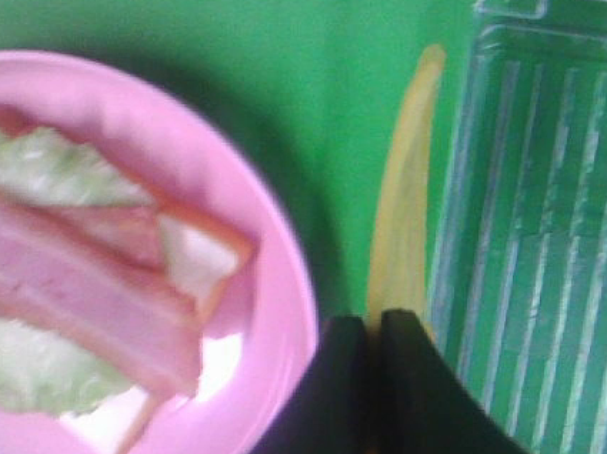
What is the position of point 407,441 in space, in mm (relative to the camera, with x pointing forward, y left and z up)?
(82, -12, -24)

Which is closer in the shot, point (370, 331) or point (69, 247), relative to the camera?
point (370, 331)

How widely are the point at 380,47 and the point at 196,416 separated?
17.1cm

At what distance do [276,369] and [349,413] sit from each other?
0.688 feet

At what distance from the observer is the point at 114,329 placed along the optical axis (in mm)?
282

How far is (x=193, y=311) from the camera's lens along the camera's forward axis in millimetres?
268

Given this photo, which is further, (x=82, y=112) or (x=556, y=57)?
(x=82, y=112)

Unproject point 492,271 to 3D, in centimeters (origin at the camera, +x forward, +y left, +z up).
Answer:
(27.8, -7.4, -1.8)

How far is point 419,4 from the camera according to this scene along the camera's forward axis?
0.866 feet

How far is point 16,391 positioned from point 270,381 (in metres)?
0.102

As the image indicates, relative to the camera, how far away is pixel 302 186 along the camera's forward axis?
287mm

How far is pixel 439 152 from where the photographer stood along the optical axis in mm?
273

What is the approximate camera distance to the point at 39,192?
0.931 ft

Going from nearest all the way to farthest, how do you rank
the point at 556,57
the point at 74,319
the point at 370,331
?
1. the point at 370,331
2. the point at 556,57
3. the point at 74,319

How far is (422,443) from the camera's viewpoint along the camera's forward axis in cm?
8.0

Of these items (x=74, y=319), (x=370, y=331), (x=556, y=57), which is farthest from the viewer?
(x=74, y=319)

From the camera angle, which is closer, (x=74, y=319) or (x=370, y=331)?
(x=370, y=331)

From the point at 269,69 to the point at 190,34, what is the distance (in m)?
0.034

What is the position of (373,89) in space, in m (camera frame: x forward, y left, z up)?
(0.274, -0.027, 0.054)

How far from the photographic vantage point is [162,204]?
27.9cm

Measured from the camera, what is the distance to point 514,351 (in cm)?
28.1

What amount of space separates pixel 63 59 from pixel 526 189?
17.9 centimetres

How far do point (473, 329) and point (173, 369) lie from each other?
0.117m
